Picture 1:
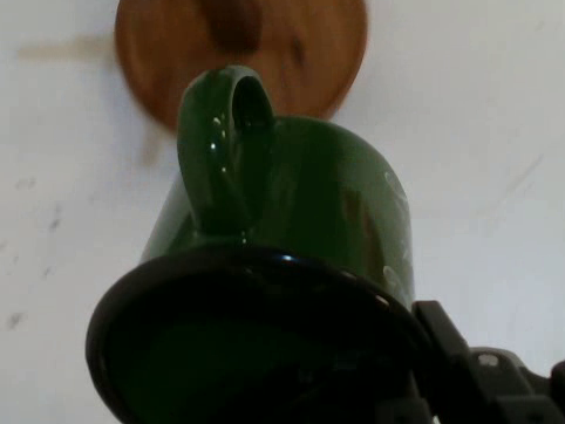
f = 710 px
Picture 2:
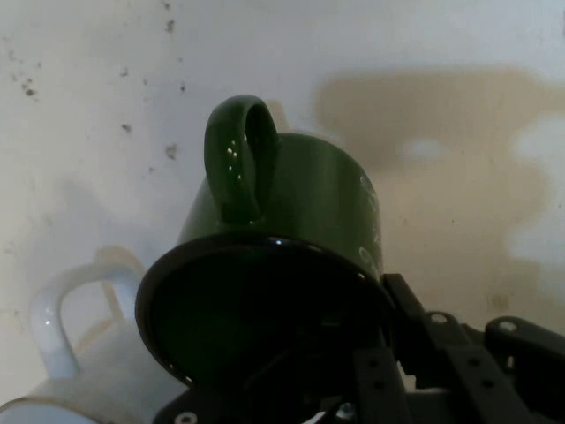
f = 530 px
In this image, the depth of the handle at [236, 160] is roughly 13.7 cm.
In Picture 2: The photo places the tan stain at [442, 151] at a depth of 23.5 cm.
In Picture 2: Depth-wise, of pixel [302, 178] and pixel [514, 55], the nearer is pixel [302, 178].
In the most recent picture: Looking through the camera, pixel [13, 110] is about 29.8 cm away.
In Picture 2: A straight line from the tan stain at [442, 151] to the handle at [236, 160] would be 12.8 cm long.
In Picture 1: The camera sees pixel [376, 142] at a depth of 40.3 cm.
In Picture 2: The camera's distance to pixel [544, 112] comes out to 21.8 cm.
